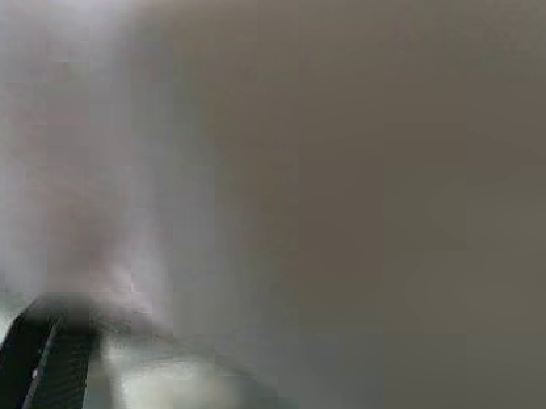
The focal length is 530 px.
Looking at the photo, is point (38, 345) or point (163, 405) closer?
point (38, 345)

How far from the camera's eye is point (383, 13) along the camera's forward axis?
0.284 ft

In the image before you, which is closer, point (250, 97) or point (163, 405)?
point (250, 97)

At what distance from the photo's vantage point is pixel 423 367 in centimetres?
8.6

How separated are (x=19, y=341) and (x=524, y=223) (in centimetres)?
7.8

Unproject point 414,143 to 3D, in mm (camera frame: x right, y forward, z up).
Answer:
(20, 81, 9)

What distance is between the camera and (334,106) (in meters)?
0.083

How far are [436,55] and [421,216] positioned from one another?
0.080 ft

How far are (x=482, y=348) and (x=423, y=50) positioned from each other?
0.046 m

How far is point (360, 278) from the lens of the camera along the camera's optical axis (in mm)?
84

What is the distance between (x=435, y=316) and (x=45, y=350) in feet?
0.197

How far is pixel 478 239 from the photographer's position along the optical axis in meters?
0.083

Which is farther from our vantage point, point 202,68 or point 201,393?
point 201,393

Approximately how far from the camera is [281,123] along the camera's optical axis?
0.084 metres

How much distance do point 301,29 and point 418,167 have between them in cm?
2.8

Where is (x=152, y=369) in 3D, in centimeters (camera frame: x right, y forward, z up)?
(-2.5, 10.7, -3.4)

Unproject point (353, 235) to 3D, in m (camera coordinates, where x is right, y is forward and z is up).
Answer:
(0.012, 0.083, -0.005)

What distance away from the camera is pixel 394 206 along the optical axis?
0.082m

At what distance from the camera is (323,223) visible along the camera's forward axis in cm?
8.4

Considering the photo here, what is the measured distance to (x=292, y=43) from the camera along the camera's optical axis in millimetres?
85

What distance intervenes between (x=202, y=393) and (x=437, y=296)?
5.7cm
